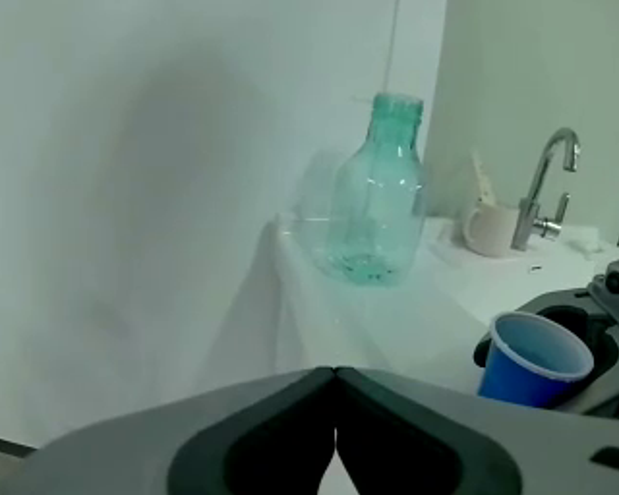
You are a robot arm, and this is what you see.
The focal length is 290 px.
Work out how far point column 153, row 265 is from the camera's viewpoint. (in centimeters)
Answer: 46.6 centimetres
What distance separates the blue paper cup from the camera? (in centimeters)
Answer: 17.1 centimetres
